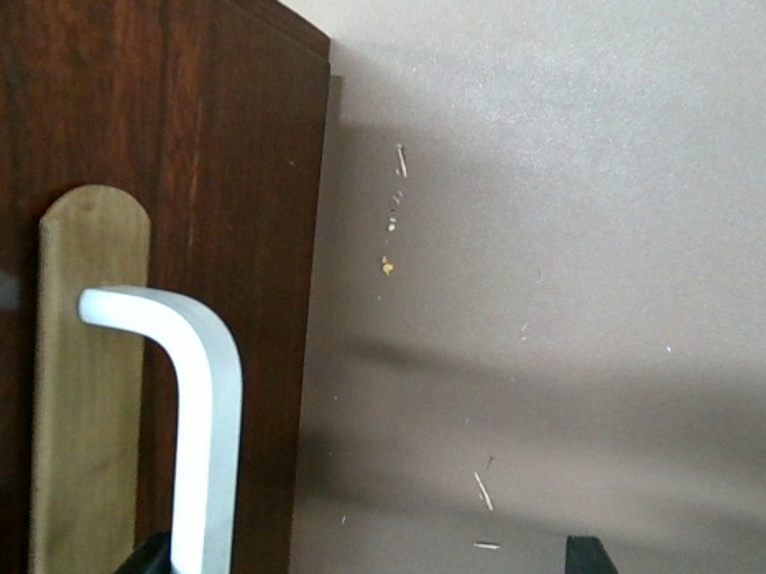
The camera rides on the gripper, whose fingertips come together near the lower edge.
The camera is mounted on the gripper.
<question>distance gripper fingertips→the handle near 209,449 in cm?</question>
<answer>approx. 5.8 cm</answer>
